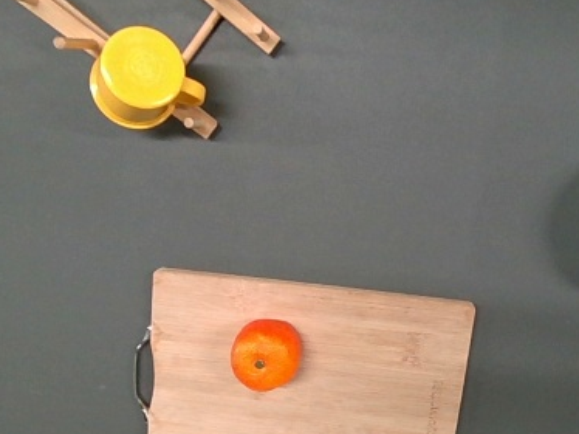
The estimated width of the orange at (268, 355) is 6.9 centimetres.
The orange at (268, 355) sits 57.0 centimetres from the camera.
